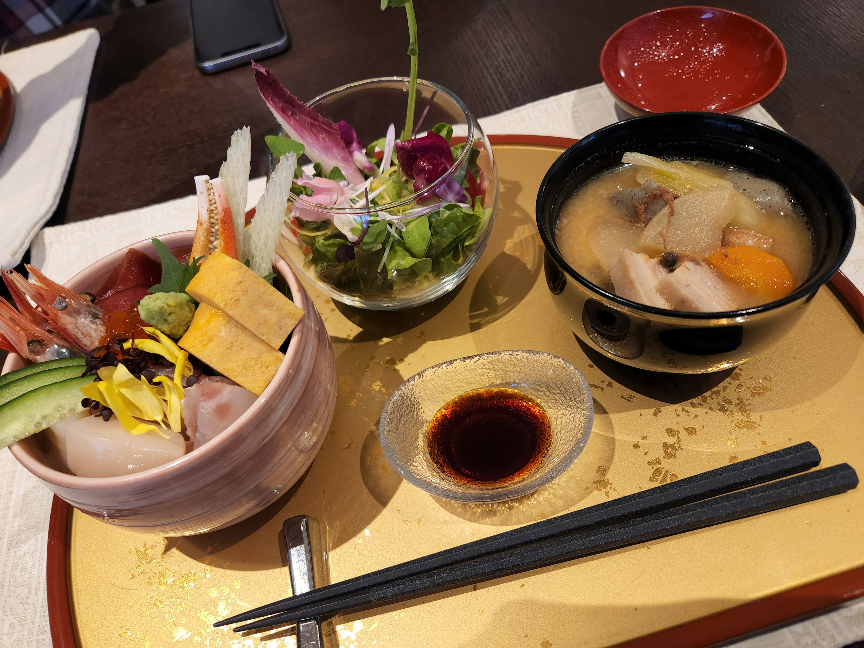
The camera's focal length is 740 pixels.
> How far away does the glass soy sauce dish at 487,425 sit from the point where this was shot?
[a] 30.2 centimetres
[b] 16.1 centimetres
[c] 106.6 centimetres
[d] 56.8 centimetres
[a] 30.2 centimetres
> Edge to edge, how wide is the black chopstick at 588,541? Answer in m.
0.007 metres
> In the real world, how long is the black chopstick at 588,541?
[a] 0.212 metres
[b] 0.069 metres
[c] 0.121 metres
[a] 0.212 metres
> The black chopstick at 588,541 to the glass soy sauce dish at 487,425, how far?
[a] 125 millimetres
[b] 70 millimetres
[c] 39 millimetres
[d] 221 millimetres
[b] 70 millimetres
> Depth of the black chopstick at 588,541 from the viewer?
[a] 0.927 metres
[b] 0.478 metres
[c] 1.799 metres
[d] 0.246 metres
[d] 0.246 metres
